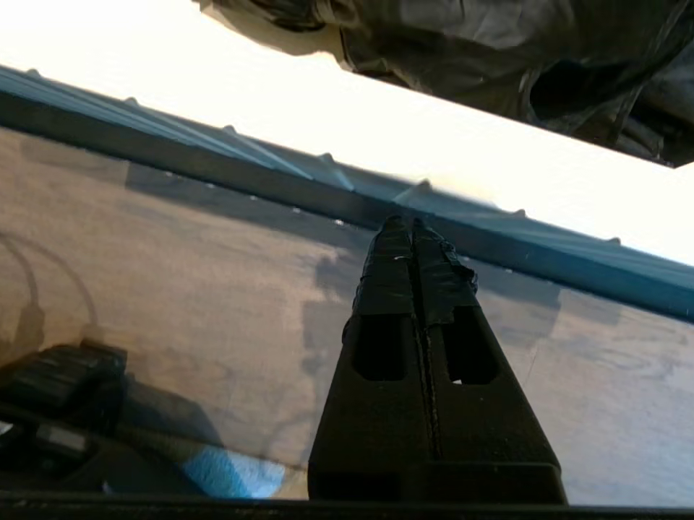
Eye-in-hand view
**Question:** I'd like to know the distance between the surface at (51, 360) and the surface at (94, 204). Reply in plain English.
**Answer:** About 180 mm.

**Question:** Tell me the distance from the camera to the surface at (533, 357). Reply in plain English.
**Answer:** Maybe 516 mm.

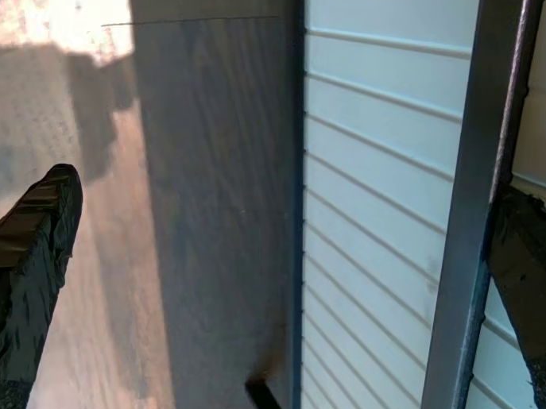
**Question:** I'd like to know the distance between the surface at (184, 92) and the surface at (270, 1). Reply in plain English.
**Answer:** About 85 mm.

**Question:** Tell me the distance from the camera to the surface at (10, 10). Reply in plain English.
**Answer:** Maybe 295 mm.

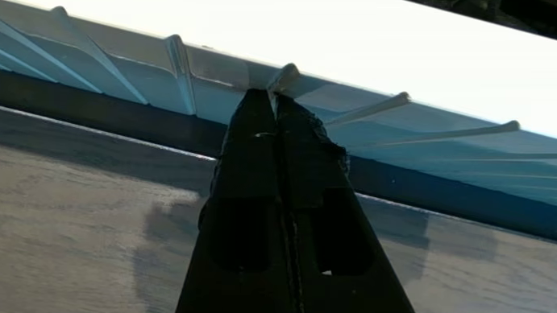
**Question:** I'd like to know the distance between the surface at (483, 290) and the surface at (15, 142). Reply in plain English.
**Answer:** About 482 mm.

**Question:** Tell me the distance from the camera to the surface at (483, 290). Reply in plain English.
**Answer:** Maybe 539 mm.

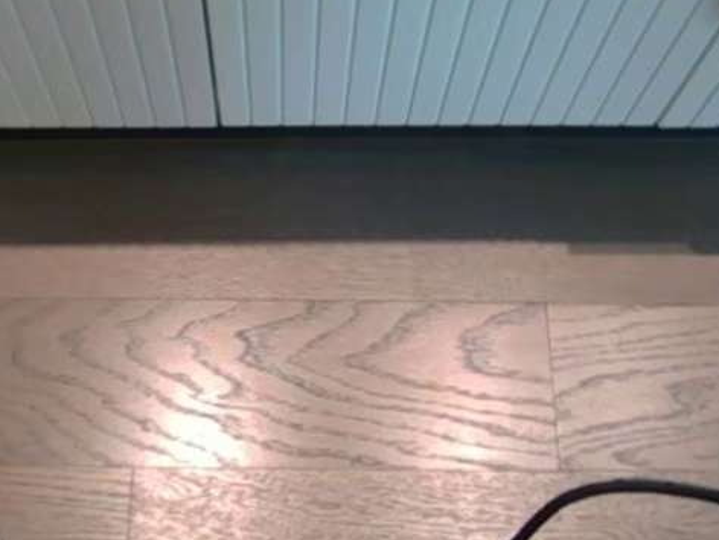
**Question:** I'd like to know the distance between the surface at (116, 170) and the surface at (372, 29). Reply in plain English.
**Answer:** About 314 mm.

**Question:** Tell me the distance from the camera to the surface at (246, 536). Reply in plain English.
**Answer:** Maybe 724 mm.

